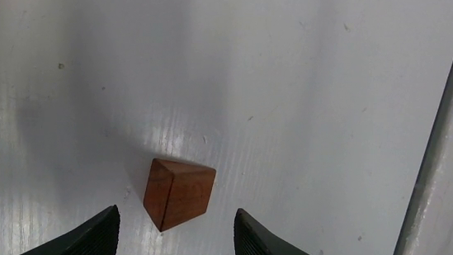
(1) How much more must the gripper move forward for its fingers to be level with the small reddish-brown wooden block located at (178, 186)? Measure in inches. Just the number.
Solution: 0.7
